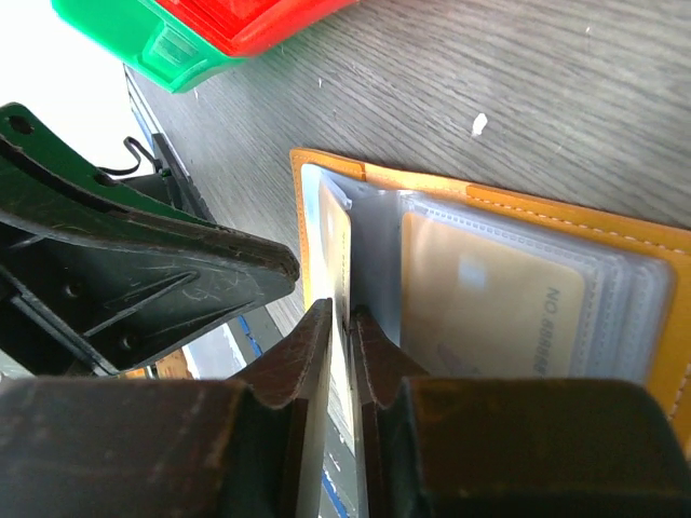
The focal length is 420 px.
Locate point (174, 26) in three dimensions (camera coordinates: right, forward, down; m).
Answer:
(-0.059, 0.144, -0.080)

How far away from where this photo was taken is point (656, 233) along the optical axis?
0.074 m

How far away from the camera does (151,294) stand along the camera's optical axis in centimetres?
15.7

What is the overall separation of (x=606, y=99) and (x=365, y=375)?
0.222 ft

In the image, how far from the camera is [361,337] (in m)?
0.107

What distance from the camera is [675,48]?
0.066m

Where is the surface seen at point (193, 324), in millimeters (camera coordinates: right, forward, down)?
(-61, 169, 26)

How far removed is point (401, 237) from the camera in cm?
13.4

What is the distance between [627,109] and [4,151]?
180mm

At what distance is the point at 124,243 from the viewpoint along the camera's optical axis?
0.469 ft

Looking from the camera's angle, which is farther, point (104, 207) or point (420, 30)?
point (104, 207)

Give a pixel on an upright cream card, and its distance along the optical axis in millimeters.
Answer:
[334, 233], 150 millimeters

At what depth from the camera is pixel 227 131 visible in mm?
276

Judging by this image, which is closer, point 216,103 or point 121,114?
point 216,103

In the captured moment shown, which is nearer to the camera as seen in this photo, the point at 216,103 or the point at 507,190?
the point at 507,190

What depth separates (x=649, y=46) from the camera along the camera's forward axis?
6.9 cm

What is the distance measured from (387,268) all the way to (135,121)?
2.193ft
